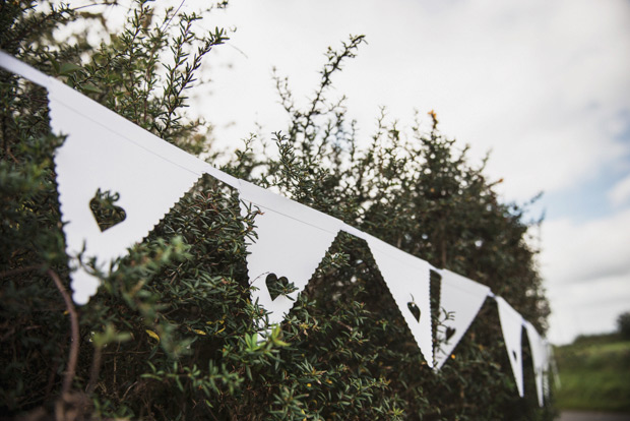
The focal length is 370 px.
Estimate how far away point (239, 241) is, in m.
0.513
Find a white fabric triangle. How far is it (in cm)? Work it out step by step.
Position in the image: (115, 173)
Opposite edges: (88, 299), (99, 104)
Size in the image = √((99 - 88)² + (299 - 104)²) = 195 px
Real size ≈ 20.9 cm
Depth = focal length · real size / size in the image = 370 · 20.9 / 195 = 39.7 cm
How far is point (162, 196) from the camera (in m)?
0.433
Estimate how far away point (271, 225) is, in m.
0.547
